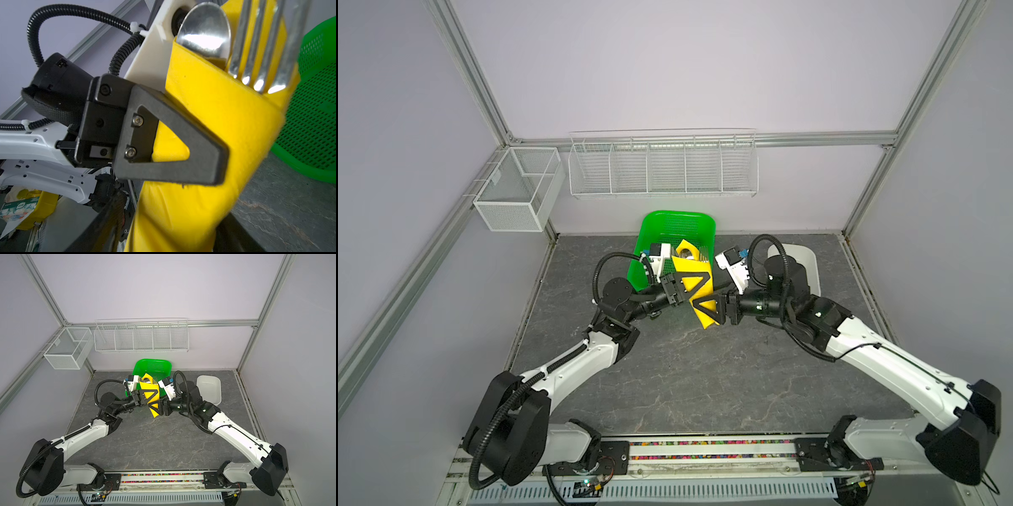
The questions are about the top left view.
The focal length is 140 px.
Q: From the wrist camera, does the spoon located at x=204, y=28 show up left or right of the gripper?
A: Right.
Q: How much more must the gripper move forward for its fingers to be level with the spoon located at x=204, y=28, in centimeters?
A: Around 2.4 cm.
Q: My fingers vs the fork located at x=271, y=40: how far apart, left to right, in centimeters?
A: Right: 3.9 cm.
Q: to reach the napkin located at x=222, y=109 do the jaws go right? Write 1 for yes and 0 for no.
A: 1
